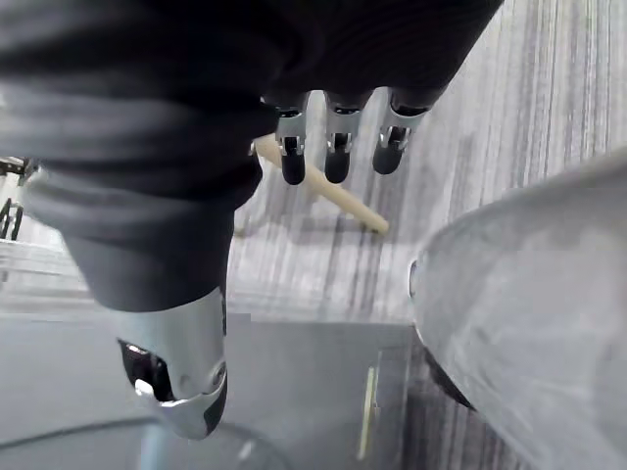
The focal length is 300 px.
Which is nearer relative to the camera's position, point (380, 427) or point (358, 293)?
point (380, 427)

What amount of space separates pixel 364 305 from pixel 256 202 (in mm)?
398

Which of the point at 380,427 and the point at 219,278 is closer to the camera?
the point at 219,278

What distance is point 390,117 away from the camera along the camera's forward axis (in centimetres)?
14.0

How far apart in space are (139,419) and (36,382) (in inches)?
2.27

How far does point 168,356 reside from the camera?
6.7cm

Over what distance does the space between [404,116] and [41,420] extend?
216 millimetres

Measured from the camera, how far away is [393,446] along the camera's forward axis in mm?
409

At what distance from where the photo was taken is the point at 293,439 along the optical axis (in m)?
0.26

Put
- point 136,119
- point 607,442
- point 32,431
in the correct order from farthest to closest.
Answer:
point 32,431 → point 607,442 → point 136,119

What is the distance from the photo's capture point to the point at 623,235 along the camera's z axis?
11.3cm

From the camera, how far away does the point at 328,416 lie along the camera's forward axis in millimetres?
301

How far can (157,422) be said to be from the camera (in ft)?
0.57

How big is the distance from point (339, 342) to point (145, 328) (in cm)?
28.1

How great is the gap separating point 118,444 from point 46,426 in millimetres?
37

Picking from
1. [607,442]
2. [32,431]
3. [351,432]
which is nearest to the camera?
[607,442]

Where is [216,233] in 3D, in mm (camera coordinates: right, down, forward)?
(-18, -2, 58)

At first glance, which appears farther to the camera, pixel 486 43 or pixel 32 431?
pixel 486 43

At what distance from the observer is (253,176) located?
0.06 meters

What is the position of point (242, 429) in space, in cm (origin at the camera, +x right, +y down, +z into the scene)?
(-4.8, 13.8, 21.9)

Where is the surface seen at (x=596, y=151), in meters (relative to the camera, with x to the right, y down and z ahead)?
(0.365, -0.119, 0.366)

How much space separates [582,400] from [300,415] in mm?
217

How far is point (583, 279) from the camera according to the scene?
10.2 centimetres
